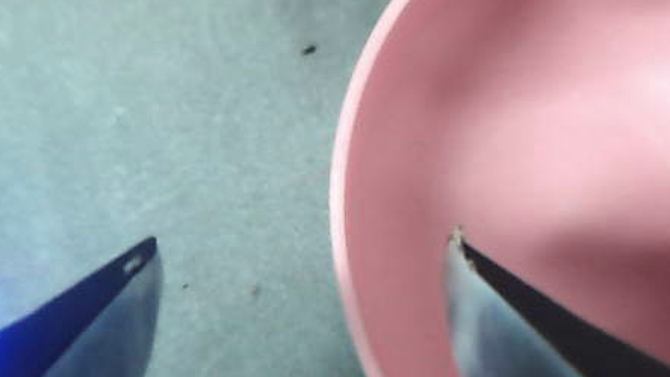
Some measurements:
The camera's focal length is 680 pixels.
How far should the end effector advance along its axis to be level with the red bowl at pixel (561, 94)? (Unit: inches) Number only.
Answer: 3.2
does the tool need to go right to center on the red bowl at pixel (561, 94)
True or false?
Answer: True.
